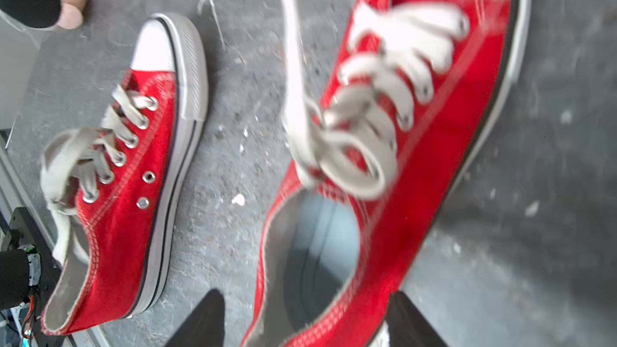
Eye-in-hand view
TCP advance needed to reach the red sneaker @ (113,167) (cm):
12.6
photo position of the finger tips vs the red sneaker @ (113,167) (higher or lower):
lower
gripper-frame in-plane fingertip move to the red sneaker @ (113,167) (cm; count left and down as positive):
15.1, 3.2
